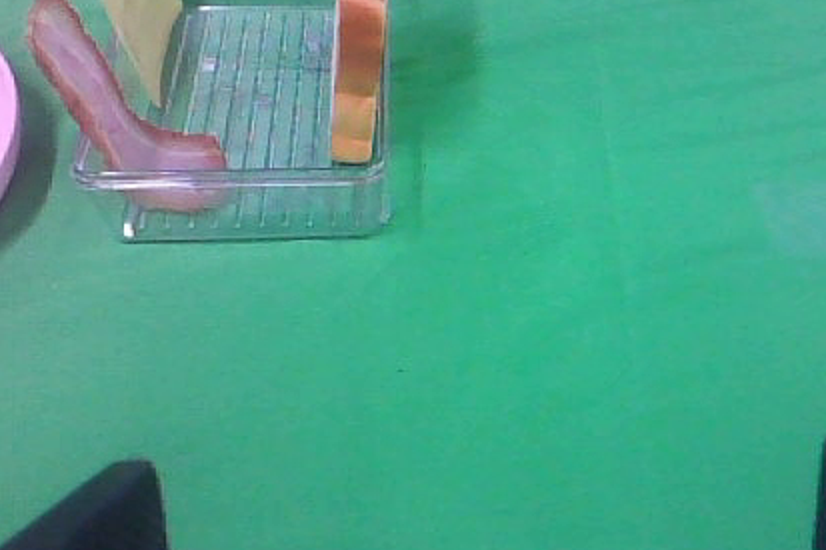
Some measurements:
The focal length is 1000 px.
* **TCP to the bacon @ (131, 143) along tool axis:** 33.8 cm
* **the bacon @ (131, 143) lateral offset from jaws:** left 14.7 cm
